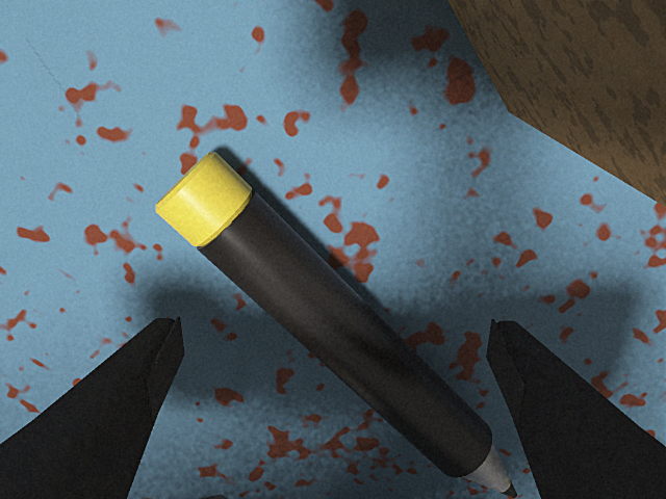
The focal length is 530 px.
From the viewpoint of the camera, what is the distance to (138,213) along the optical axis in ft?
0.417

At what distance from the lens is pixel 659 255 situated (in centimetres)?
13.2

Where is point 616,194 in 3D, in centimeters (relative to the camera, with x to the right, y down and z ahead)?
(6.7, -1.3, 12.6)

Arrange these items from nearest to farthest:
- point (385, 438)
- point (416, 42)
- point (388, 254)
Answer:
point (416, 42) < point (388, 254) < point (385, 438)

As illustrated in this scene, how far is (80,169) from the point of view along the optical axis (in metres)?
0.122

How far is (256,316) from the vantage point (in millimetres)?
139

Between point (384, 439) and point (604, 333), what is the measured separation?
0.068m

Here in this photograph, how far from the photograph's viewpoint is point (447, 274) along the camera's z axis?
0.134 metres

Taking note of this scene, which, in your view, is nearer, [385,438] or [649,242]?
[649,242]

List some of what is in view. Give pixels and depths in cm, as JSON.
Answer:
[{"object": "marker", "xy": [329, 318], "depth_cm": 11.9}]

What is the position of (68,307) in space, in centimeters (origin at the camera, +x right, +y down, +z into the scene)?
(-6.9, 1.5, 13.8)

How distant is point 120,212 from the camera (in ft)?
0.416

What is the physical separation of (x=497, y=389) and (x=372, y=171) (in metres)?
0.074

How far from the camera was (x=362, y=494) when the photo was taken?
0.167 meters

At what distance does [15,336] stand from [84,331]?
19mm

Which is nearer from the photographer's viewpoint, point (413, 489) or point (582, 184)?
point (582, 184)

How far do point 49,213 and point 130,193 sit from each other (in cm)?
2.1

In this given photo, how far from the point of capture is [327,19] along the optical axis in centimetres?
10.9
